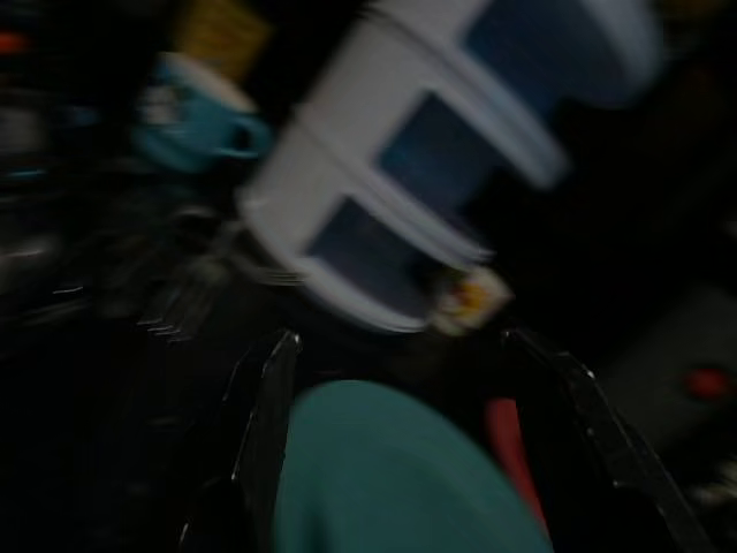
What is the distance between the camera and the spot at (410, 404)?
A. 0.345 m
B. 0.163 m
A
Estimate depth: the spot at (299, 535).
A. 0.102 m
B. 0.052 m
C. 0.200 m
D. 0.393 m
C
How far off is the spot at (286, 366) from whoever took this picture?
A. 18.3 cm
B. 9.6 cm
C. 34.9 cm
B
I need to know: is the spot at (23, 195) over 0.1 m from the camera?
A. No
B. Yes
B
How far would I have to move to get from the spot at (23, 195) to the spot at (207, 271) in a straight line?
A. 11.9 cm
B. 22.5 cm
A
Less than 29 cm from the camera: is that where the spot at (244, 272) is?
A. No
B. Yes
A
